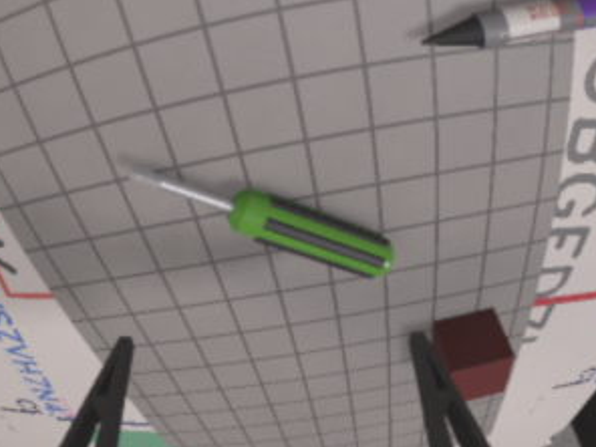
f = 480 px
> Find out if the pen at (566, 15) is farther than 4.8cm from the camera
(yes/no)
yes
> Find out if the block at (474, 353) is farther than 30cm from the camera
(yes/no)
no
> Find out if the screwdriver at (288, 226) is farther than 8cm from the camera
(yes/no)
yes
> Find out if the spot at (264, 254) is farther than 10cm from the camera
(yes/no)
yes
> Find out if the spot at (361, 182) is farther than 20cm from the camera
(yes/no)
no
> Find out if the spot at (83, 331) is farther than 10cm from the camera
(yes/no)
yes
